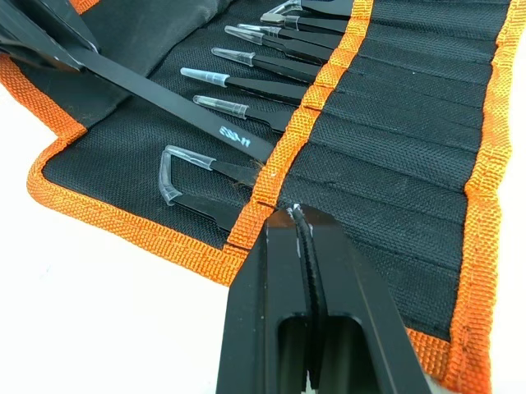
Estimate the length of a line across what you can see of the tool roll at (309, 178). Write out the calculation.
Actual size: about 17.4 cm
Opposite edges: (43, 153), (496, 196)
Size in pixels = sqrt((496 - 43)^2 + (196 - 153)^2) = 455 px
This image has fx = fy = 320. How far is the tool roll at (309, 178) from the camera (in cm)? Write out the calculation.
Distance = focal length * actual size / size in pixels = 320 * 17.4 / 455 = 12.2 cm
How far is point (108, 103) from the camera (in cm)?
14.9
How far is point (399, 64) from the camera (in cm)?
14.6
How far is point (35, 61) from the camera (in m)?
0.131
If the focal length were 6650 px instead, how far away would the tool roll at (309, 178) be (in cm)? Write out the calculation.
Distance = focal length * actual size / size in pixels = 6650 * 17.4 / 455 = 254.3 cm
